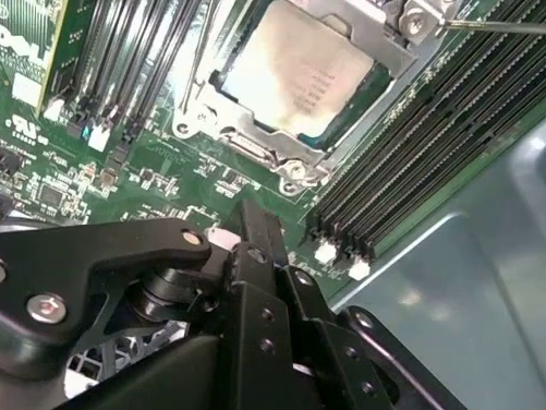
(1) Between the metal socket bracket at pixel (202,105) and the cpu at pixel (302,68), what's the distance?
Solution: Approx. 4.3 centimetres
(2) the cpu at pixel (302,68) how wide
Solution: Approx. 4.4 centimetres
